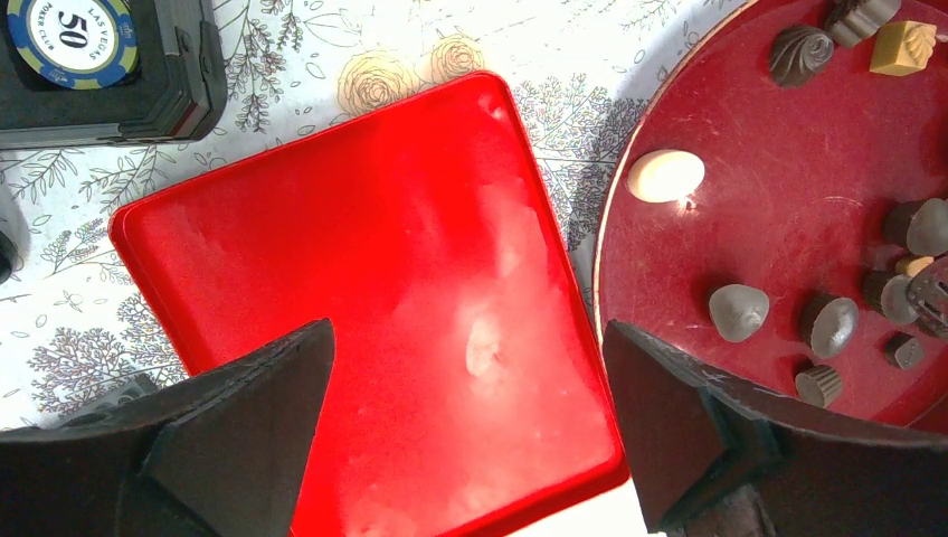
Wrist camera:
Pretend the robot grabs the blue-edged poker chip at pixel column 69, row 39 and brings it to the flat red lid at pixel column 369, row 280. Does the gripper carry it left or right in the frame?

Right.

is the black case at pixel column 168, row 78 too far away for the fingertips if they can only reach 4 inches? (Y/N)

Y.

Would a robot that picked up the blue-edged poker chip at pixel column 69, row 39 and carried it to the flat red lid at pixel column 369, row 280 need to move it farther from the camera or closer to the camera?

Farther.

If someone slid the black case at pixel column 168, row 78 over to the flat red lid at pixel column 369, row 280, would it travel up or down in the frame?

Down.

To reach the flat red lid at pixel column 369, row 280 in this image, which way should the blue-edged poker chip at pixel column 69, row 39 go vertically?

Down.

